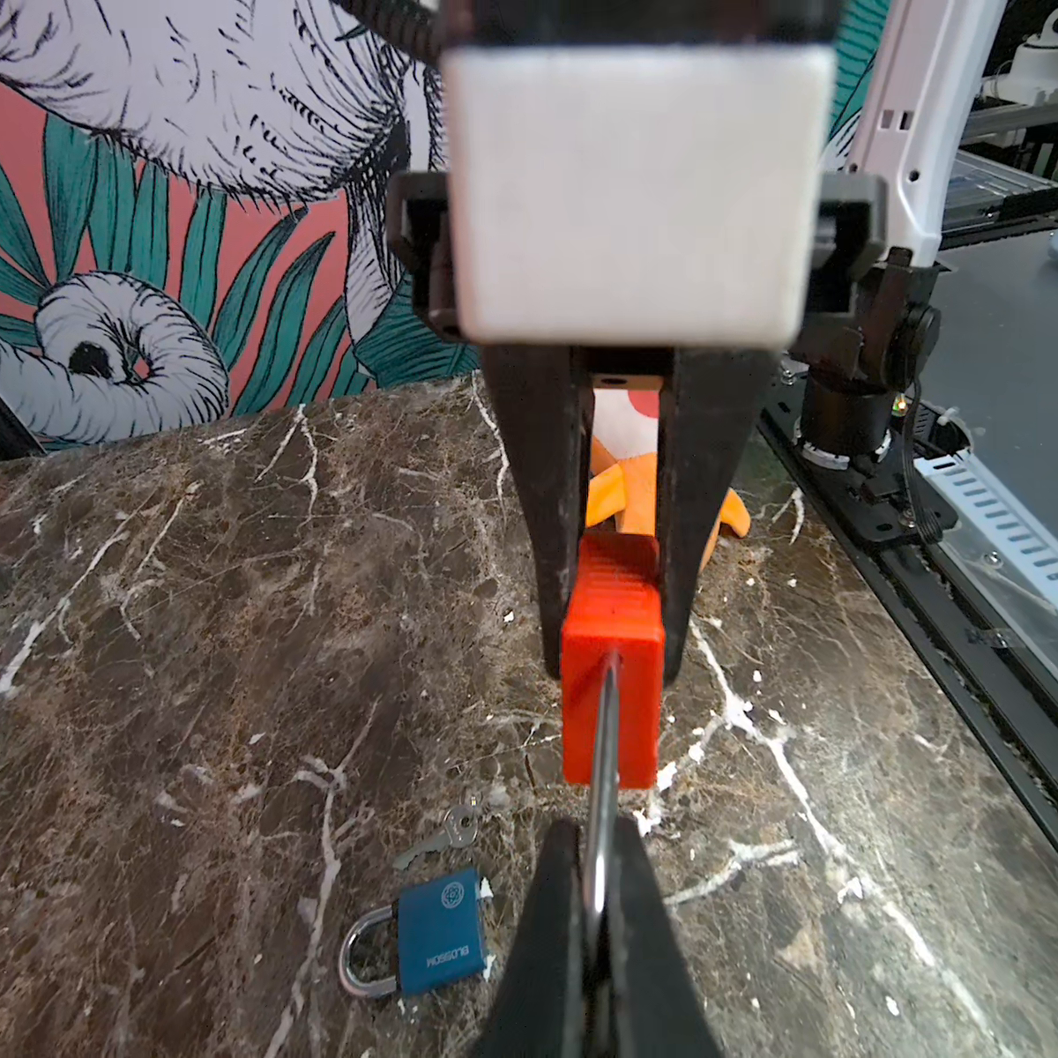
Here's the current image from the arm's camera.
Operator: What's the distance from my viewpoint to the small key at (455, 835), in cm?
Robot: ~29.4 cm.
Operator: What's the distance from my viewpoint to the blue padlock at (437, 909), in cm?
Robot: ~26.0 cm.
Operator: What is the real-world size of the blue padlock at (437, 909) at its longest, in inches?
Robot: ~2.5 in.
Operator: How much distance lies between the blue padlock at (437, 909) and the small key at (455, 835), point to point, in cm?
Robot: ~3.6 cm.
